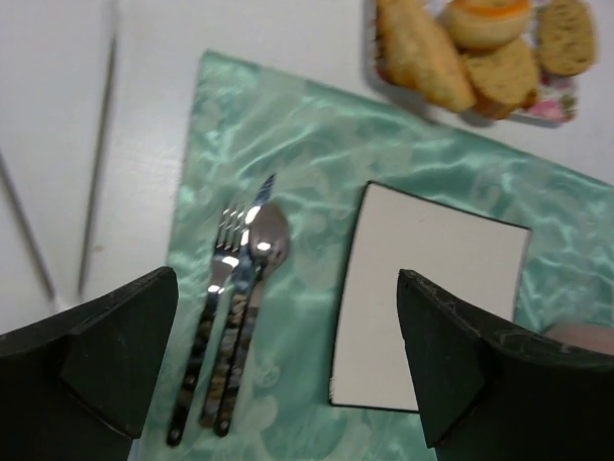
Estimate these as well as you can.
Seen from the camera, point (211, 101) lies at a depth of 13.8 inches.
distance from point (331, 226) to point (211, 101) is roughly 6.3 inches
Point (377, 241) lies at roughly 15.4 inches from the camera.
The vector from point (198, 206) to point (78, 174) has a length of 3.9 inches.
